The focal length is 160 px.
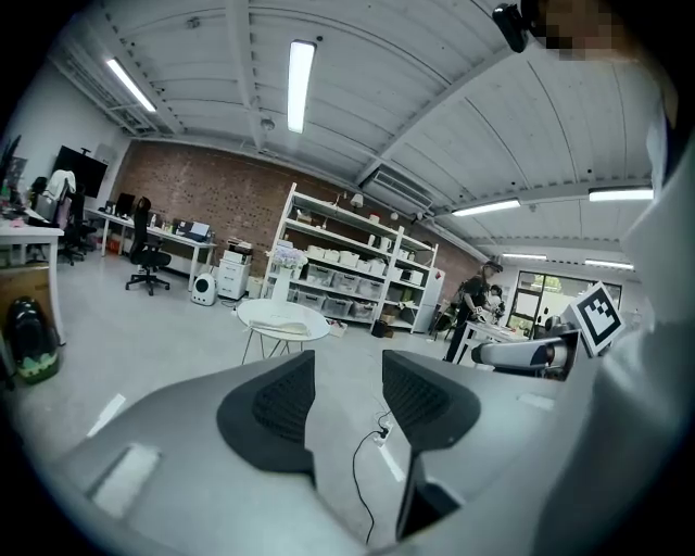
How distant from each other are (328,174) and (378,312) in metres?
2.752

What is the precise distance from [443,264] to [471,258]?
1.507 metres

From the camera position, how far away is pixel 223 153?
220.7 centimetres

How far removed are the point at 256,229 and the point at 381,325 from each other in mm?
2764

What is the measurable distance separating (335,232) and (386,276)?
4.133 ft

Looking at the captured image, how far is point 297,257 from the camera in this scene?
0.903 m

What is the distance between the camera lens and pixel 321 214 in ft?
9.480

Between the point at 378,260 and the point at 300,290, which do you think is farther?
the point at 378,260

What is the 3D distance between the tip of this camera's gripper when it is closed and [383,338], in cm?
283.9

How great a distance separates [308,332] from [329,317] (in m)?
2.022

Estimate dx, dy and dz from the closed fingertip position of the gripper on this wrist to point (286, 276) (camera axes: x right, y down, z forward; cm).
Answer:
(-39.0, -3.6, 81.4)

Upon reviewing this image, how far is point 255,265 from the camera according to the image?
2.729 m

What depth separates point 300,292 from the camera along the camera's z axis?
229.8cm

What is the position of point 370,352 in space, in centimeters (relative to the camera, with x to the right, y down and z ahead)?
(26.4, 106.5, 207.1)

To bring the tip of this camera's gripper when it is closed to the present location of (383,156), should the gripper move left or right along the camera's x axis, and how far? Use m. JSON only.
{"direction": "right", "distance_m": 0.471}

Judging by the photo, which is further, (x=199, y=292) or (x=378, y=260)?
(x=378, y=260)

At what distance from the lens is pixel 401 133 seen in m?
1.632

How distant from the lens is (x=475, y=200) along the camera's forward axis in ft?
8.167

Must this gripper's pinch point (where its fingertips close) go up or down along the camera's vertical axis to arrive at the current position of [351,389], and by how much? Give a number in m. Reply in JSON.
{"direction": "down", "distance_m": 0.961}

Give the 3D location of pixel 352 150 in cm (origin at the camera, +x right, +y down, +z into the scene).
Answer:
(1.9, -204.0, 234.3)

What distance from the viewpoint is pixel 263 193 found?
260.0cm

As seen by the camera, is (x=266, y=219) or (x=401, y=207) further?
(x=401, y=207)

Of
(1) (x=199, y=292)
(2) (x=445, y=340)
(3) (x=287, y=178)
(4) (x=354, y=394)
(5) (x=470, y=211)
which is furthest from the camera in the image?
(2) (x=445, y=340)

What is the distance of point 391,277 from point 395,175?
1.824 m

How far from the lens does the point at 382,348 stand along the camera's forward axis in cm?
229.0

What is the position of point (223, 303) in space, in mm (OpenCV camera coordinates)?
(-1849, 436, 2000)

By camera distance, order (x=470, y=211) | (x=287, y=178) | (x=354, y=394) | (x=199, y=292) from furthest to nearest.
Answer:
(x=287, y=178), (x=470, y=211), (x=199, y=292), (x=354, y=394)
